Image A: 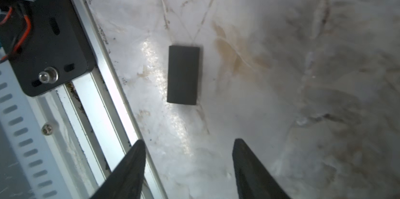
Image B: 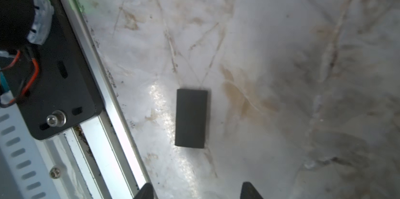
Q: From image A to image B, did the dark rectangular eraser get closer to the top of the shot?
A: no
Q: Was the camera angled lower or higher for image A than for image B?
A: lower
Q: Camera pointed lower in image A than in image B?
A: yes
